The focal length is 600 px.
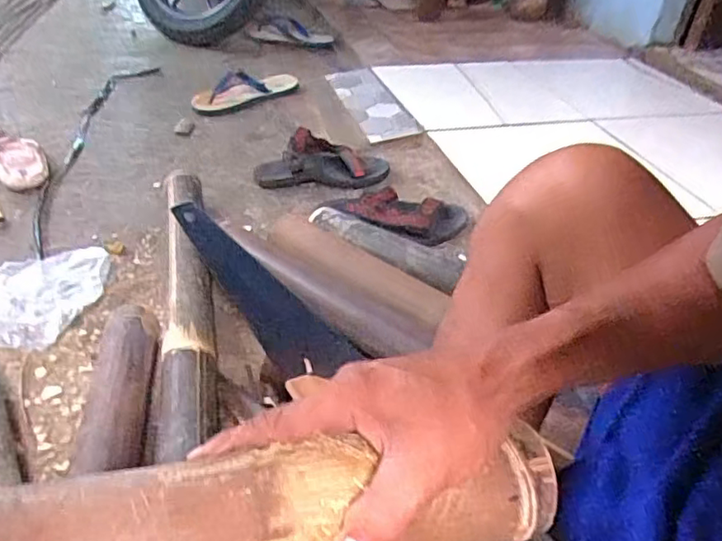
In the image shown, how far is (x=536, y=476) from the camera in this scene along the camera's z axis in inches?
13.10

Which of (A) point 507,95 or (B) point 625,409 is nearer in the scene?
(B) point 625,409

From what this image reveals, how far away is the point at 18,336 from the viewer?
759mm

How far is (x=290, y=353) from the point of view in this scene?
29.59 inches

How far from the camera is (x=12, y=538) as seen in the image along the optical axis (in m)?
0.216

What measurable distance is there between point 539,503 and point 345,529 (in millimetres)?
121

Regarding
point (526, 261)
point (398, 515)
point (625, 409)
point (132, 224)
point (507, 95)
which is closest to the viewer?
point (398, 515)

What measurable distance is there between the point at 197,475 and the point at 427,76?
4.864 ft

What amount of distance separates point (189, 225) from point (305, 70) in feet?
2.985

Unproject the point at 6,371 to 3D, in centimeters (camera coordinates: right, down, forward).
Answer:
(-44.3, 12.6, 73.2)

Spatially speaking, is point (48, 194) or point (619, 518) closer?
point (619, 518)

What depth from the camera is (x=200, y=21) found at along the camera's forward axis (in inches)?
69.74

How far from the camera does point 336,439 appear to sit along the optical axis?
29.6 centimetres

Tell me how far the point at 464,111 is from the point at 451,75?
130 millimetres

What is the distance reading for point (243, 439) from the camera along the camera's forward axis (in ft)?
0.963

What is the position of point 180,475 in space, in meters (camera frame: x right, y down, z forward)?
(-0.079, 0.090, 0.261)

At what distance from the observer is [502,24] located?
1.855 metres

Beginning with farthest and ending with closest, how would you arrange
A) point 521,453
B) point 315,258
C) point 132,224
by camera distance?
1. point 132,224
2. point 315,258
3. point 521,453

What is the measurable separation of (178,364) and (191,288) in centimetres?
12.9

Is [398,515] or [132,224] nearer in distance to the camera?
[398,515]

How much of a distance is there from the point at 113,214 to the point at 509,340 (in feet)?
2.881

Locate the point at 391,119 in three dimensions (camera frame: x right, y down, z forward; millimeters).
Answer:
(66, -333, 1333)

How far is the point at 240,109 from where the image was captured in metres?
1.377
